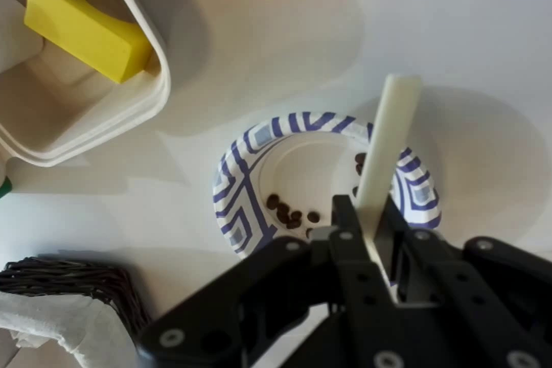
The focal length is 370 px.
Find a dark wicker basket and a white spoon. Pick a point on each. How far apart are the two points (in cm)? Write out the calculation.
Dark wicker basket: pixel (75, 279), depth ≈ 35.4 cm
White spoon: pixel (389, 145), depth ≈ 14.1 cm
Difference across the image ≈ 26.3 cm
Depth difference = 35.4 - 14.1 = 21.3 cm
Straight-line distance = √(difference across the image² + depth difference²) = √(26.3² + 21.3²) = 33.8 cm
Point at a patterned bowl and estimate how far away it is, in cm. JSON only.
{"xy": [242, 230], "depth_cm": 27.5}
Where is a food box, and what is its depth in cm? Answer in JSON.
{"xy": [161, 87], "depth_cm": 21.3}
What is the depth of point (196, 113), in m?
0.26
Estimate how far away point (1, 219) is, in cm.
37.4
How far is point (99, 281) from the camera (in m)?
0.35
